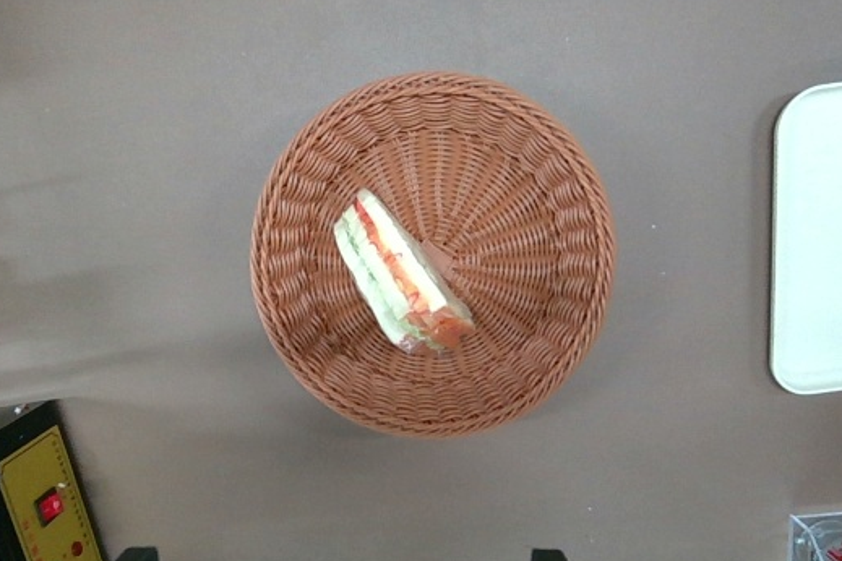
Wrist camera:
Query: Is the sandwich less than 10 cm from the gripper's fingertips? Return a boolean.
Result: false
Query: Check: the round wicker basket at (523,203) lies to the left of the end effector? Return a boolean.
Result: false
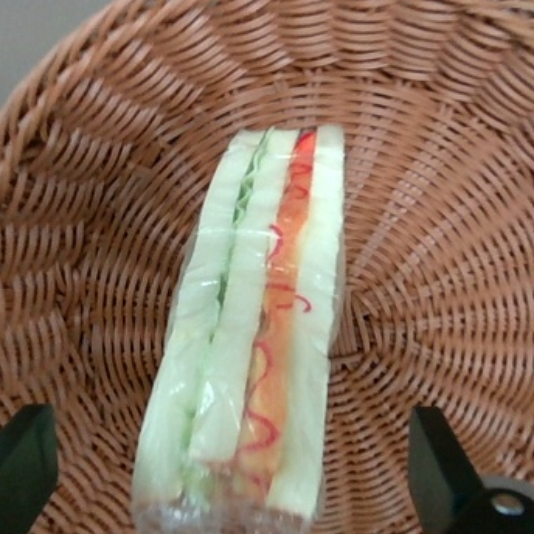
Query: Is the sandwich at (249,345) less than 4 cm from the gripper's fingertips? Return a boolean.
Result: true
